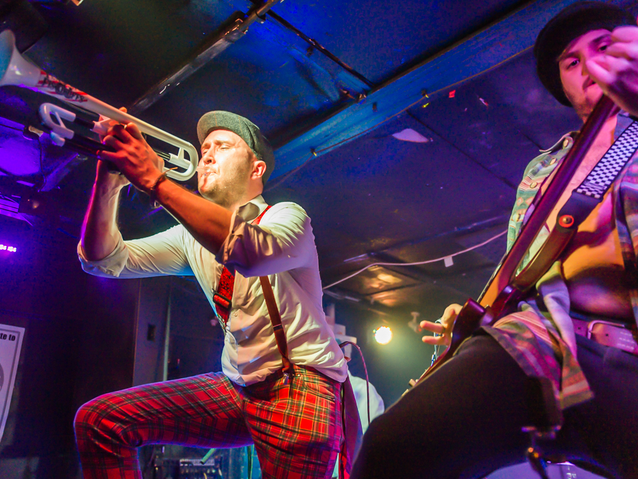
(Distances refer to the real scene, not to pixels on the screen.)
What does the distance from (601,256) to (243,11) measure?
2324 millimetres

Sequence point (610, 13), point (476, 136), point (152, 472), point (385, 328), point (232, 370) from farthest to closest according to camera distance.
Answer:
point (385, 328)
point (152, 472)
point (476, 136)
point (232, 370)
point (610, 13)

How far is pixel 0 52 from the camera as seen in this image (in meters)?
1.70

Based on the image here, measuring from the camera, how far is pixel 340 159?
397 cm

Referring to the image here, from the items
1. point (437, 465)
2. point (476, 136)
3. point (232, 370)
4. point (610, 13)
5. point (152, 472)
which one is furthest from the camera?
point (152, 472)

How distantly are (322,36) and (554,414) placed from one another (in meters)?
2.53

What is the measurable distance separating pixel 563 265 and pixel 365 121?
2.50 meters

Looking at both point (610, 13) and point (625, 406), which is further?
point (610, 13)

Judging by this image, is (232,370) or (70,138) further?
(232,370)

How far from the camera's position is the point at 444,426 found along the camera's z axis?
904 millimetres

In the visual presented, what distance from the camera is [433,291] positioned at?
7171 millimetres

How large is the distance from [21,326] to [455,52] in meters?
4.62

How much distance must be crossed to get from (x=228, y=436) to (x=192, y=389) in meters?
0.25

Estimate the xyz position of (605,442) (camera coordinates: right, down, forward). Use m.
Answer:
(0.59, 0.42, 0.94)

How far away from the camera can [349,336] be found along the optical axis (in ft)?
25.4

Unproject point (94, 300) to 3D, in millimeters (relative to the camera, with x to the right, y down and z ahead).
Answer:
(-2344, 640, 4889)

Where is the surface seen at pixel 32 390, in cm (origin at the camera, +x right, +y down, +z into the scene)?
(-276, 146, 452)

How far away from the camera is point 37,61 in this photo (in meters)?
2.98

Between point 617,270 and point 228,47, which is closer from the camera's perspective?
point 617,270

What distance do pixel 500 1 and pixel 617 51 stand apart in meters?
1.95

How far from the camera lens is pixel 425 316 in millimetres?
8463

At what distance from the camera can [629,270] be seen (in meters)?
1.03

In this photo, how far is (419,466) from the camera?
89 centimetres
